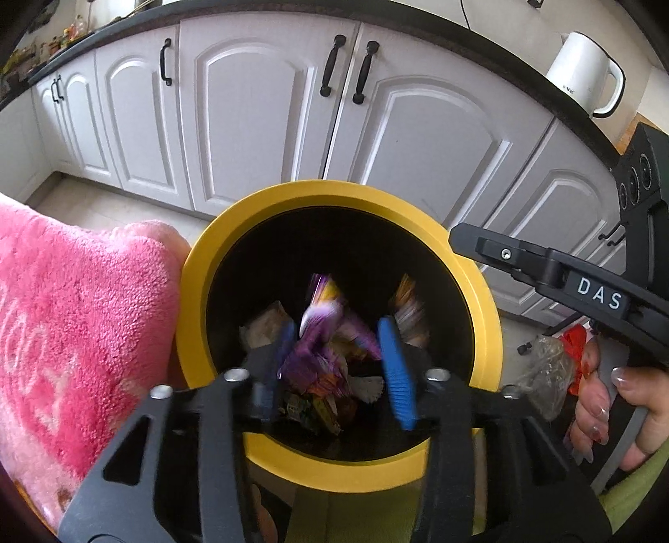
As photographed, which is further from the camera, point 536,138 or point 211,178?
point 211,178

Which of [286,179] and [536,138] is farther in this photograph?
[286,179]

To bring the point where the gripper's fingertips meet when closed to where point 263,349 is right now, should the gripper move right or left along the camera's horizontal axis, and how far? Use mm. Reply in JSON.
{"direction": "left", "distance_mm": 28}

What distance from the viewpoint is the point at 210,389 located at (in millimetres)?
70

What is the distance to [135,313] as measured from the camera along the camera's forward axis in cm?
10.6

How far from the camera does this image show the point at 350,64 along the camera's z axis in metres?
0.356

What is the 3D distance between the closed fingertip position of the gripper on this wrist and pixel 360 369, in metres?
0.283

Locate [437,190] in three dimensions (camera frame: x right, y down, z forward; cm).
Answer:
(22.6, -16.6, 51.5)

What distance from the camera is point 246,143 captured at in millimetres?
531

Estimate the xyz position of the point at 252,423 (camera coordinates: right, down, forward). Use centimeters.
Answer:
(-2.5, 4.8, 6.5)

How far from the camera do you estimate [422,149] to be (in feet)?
1.486

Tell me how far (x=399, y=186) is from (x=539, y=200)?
1.130 ft

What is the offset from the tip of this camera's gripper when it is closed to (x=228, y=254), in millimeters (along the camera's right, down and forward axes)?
(-88, -45, 71)

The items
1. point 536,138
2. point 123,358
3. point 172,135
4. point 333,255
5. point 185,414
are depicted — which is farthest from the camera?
point 172,135

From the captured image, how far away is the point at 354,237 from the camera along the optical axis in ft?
0.968

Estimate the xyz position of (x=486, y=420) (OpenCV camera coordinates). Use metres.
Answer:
(0.049, 0.049, 0.060)

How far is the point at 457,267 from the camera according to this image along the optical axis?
9.85 inches

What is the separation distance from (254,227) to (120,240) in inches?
4.77

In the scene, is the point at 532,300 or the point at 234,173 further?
the point at 532,300

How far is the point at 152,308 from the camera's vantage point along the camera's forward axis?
114 millimetres

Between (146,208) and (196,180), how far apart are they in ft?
1.263

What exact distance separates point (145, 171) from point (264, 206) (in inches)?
29.96

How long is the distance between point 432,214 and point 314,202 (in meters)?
0.403

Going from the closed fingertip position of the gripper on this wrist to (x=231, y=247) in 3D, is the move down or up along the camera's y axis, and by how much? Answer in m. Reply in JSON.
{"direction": "up", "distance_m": 0.051}

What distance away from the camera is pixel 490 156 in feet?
1.360

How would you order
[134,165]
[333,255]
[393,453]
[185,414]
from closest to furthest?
1. [185,414]
2. [393,453]
3. [333,255]
4. [134,165]

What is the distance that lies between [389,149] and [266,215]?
352 millimetres
